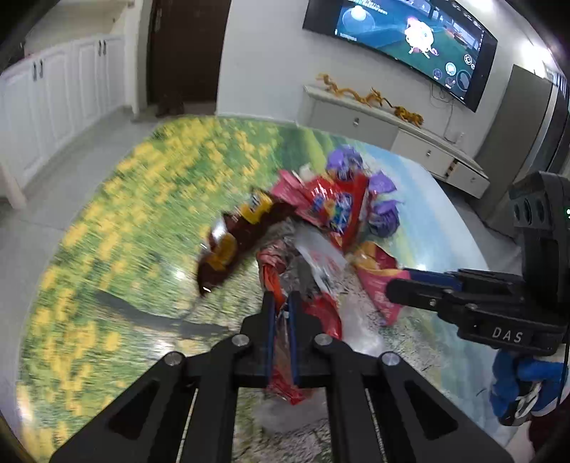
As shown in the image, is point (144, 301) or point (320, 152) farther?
point (320, 152)

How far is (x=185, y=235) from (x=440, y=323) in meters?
0.256

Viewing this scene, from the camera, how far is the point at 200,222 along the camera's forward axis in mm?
192

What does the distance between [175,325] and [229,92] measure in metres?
1.602

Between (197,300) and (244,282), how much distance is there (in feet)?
0.126

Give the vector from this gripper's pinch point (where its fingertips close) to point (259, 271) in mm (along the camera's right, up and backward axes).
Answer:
(-16, 12, -26)

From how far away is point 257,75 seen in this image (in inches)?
45.69

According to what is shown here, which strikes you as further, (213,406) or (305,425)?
(305,425)

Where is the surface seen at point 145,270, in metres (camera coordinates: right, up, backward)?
(-0.110, -0.024, -0.149)

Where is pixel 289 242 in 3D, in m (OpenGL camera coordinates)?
(0.005, -0.002, -0.155)

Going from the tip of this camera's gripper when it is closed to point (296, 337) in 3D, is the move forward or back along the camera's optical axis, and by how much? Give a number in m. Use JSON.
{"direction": "back", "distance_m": 0.048}

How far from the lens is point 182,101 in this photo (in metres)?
1.500

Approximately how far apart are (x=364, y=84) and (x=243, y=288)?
1.607 m

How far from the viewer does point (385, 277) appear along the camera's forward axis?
0.148 meters

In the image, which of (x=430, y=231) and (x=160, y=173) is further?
(x=430, y=231)

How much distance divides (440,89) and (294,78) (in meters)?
1.160

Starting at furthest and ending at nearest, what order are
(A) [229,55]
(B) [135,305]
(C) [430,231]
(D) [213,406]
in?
(A) [229,55] > (C) [430,231] > (B) [135,305] > (D) [213,406]

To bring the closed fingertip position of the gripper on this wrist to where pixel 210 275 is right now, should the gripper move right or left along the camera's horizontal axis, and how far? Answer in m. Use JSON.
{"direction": "left", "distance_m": 0.050}

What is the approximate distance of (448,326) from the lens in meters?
0.159

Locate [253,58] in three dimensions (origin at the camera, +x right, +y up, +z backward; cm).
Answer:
(-18.6, 119.1, -106.5)

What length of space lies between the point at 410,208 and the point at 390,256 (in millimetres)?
162

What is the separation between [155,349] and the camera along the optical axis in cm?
11.4

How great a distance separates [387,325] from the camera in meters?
0.154

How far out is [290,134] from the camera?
356mm

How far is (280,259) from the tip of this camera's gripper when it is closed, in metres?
0.029

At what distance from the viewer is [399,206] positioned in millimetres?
275

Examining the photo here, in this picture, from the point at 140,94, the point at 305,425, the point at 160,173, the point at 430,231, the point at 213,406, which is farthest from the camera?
the point at 140,94
